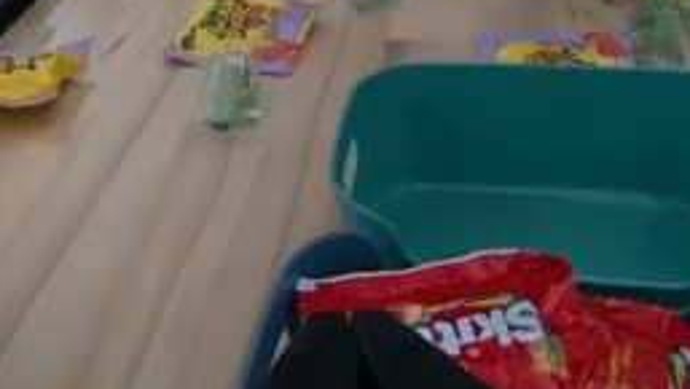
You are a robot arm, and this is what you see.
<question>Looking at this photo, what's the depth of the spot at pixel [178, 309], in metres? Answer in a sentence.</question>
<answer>Looking through the camera, the spot at pixel [178, 309] is about 0.341m away.</answer>
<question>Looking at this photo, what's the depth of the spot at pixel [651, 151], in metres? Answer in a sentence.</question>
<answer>Looking through the camera, the spot at pixel [651, 151] is about 0.364m away.</answer>
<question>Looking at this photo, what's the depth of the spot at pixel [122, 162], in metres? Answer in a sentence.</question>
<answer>Looking through the camera, the spot at pixel [122, 162] is about 0.422m away.</answer>
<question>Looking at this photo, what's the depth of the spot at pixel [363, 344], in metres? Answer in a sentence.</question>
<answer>Looking through the camera, the spot at pixel [363, 344] is about 0.094m away.</answer>
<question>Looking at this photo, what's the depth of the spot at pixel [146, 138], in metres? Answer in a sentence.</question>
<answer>Looking through the camera, the spot at pixel [146, 138] is about 0.439m away.</answer>
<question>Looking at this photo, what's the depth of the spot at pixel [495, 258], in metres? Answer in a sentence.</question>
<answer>Looking through the camera, the spot at pixel [495, 258] is about 0.267m away.</answer>
